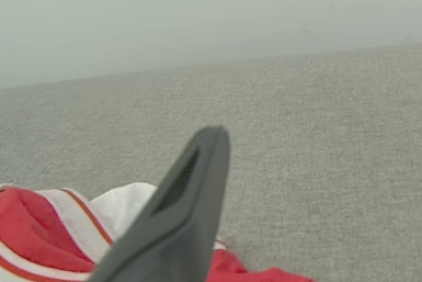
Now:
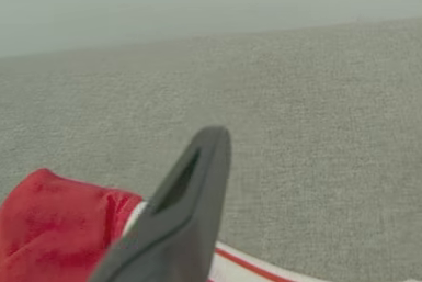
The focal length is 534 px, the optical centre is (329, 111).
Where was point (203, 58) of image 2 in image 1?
[262, 81]
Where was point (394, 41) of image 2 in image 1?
out of view
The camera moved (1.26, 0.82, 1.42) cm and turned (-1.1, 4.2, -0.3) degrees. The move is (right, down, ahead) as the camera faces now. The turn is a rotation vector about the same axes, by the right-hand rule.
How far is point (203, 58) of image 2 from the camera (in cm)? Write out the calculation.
Match in image 1: (262, 81)
Lens distortion: small
With the camera's turn undone = (262, 81) rotated by (1.1, -4.2, 0.3) degrees = (222, 70)
Shift in x = 222 − 203 = 19 px
Pixels from centre = 222 − 329 = -107 px
Depth = (focal length × move right − pixels from centre × move ahead) ÷ shift = (534 × 1.26 − (-107) × 1.42) ÷ 19 = (672.84 − (-151.94)) ÷ 19 = 824.78 ÷ 19 = 43.4 cm
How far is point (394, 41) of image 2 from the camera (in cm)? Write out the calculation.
Match in image 1: out of view, so can't triangulate
Depth ≈ 42.2 cm
